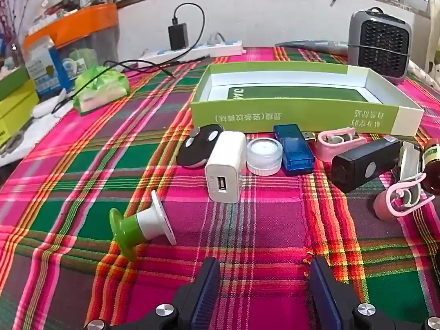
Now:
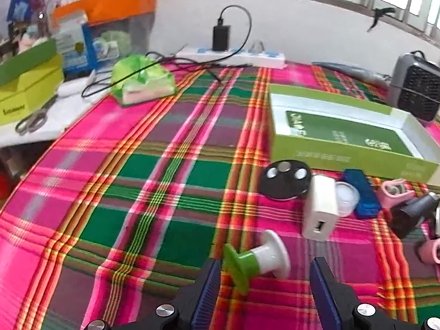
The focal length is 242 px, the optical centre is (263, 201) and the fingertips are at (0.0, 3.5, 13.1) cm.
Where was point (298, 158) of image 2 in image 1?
[215, 122]
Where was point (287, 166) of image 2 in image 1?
[198, 130]
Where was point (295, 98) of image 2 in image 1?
[239, 73]
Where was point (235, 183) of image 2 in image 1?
[157, 159]
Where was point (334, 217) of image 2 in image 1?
[232, 169]
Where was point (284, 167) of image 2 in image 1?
[195, 132]
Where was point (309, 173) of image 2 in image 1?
[220, 132]
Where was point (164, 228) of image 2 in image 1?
[87, 209]
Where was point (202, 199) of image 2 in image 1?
[125, 178]
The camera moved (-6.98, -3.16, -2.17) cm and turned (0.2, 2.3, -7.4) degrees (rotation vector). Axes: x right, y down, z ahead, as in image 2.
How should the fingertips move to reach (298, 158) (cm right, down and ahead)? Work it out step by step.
Same point in image 1: (215, 122)
Lens distortion: small
Corrected for the turn = (215, 122) rotated by (-0.2, -2.3, 7.4) degrees = (216, 116)
Disparity in x = 216 - 298 = -82 px
Pixels from centre = 216 - 263 = -47 px
Depth = (focal length * move right - pixels from centre * move ahead) / disparity = (242 * (-6.98) - (-47) * (-2.17)) / (-82) = (-1689.16 - 101.99) / (-82) = -1791.15 / (-82) = 21.8 cm
Right of the camera = (x - centre x) * depth / focal length = (298 - 263) * 21.8 / 242 = 3.2 cm
Down from the camera = (y - centre y) * depth / focal length = (158 - 201) * 21.8 / 242 = -3.9 cm
Offset = (right, down, depth) - fingertips = (3.2, -3.9, 21.8) - (0.0, 3.5, 13.1) = (3.2, -7.4, 8.7) cm
Is that point where the fingertips would close? no
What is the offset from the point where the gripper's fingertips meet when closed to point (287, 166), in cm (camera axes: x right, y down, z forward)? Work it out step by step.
Same point in image 1: (198, 130)
Lens distortion: small
Corrected for the turn = (198, 130) rotated by (-0.2, -2.3, 7.4) degrees = (197, 122)
Disparity in x = 197 - 287 = -90 px
Pixels from centre = 197 - 263 = -66 px
Depth = (focal length * move right - pixels from centre * move ahead) / disparity = (242 * (-6.98) - (-66) * (-2.17)) / (-90) = (-1689.16 - 143.22) / (-90) = -1832.38 / (-90) = 20.4 cm
Right of the camera = (x - centre x) * depth / focal length = (287 - 263) * 20.4 / 242 = 2.0 cm
Down from the camera = (y - centre y) * depth / focal length = (166 - 201) * 20.4 / 242 = -3.0 cm
Offset = (right, down, depth) - fingertips = (2.0, -3.0, 20.4) - (0.0, 3.5, 13.1) = (2.0, -6.5, 7.3) cm
Is that point where the fingertips would close? no
